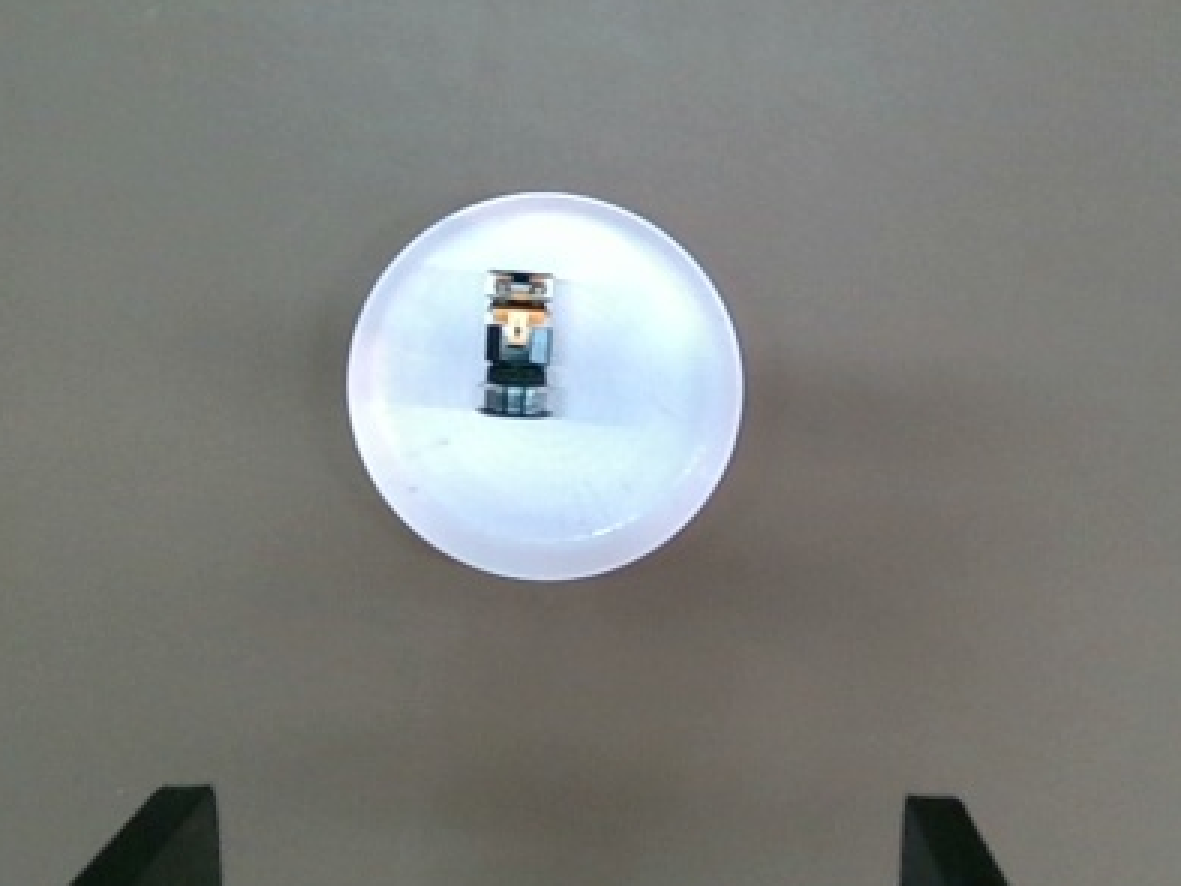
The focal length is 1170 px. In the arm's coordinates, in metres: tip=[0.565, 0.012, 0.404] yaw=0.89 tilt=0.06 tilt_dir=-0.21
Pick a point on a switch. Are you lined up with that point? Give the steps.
Switch: at (521, 346)
Spot straight below the gripper: (593, 385)
Offset right in the picture ≈ -0.032 m
Offset up in the picture ≈ 0.023 m
Picture right, in the arm's axes = (cos(yaw), sin(yaw)) = (cos(0.89), sin(0.89)) = (0.629, 0.777)
Picture up, in the arm's axes = (-sin(yaw), cos(yaw)) = (-0.777, 0.629)
Move = offset right × picture right + offset up × picture up = -0.032 × (0.629, 0.777) + 0.023 × (-0.777, 0.629) = (-0.038, -0.010) m
Goal = tip + move = (0.565, 0.012) + (-0.038, -0.010) = (0.527, 0.002) m
Length of the move = √((-0.038)² + (-0.010)²) = 0.039 m
Lined up (within 0.02 m)? 0.039 ≥ 0.02, so no
